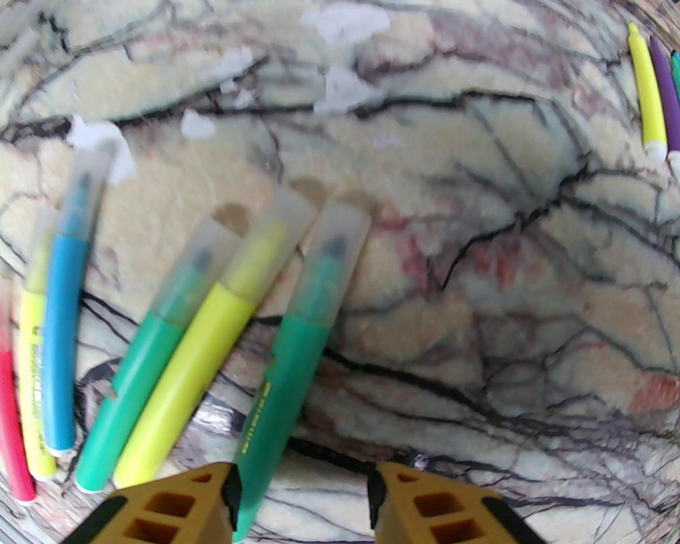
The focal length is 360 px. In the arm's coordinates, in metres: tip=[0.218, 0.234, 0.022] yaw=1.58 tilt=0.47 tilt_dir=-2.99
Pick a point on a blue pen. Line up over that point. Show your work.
Blue pen: at (78, 212)
Where the gripper would land: (318, 418)
Error right in the image ≈ -0.091 m
Error up in the image ≈ 0.074 m
Image right, in the arm's axes = (cos(yaw), sin(yaw)) = (cos(1.58), sin(1.58)) = (-0.009, 1.000)
Image up, in the arm's axes = (-sin(yaw), cos(yaw)) = (-1.000, -0.009)
Move = error right × image right + error up × image up = -0.091 × (-0.009, 1.000) + 0.074 × (-1.000, -0.009) = (-0.073, -0.092) m
Goal = tip + move = (0.218, 0.234) + (-0.073, -0.092) = (0.145, 0.142) m
Length of the move = √((-0.073)² + (-0.092)²) = 0.117 m
Lined up before the move (within 0.02 m)? 0.117 ≥ 0.02, so no
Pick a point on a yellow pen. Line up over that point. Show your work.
Yellow pen: at (225, 312)
Where the gripper would land: (318, 418)
Error right in the image ≈ -0.028 m
Error up in the image ≈ 0.037 m
Image right, in the arm's axes = (cos(yaw), sin(yaw)) = (cos(1.58), sin(1.58)) = (-0.009, 1.000)
Image up, in the arm's axes = (-sin(yaw), cos(yaw)) = (-1.000, -0.009)
Move = error right × image right + error up × image up = -0.028 × (-0.009, 1.000) + 0.037 × (-1.000, -0.009) = (-0.037, -0.028) m
Goal = tip + move = (0.218, 0.234) + (-0.037, -0.028) = (0.181, 0.206) m
Length of the move = √((-0.037)² + (-0.028)²) = 0.046 m
Lined up before the move (within 0.02 m)? 0.046 ≥ 0.02, so no
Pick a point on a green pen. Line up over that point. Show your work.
Green pen: at (343, 225)
Where the gripper would land: (318, 418)
Error right in the image ≈ 0.009 m
Error up in the image ≈ 0.064 m
Image right, in the arm's axes = (cos(yaw), sin(yaw)) = (cos(1.58), sin(1.58)) = (-0.009, 1.000)
Image up, in the arm's axes = (-sin(yaw), cos(yaw)) = (-1.000, -0.009)
Move = error right × image right + error up × image up = 0.009 × (-0.009, 1.000) + 0.064 × (-1.000, -0.009) = (-0.064, 0.008) m
Goal = tip + move = (0.218, 0.234) + (-0.064, 0.008) = (0.154, 0.242) m
Length of the move = √((-0.064)² + 0.008²) = 0.064 m
Lined up before the move (within 0.02 m)? 0.064 ≥ 0.02, so no
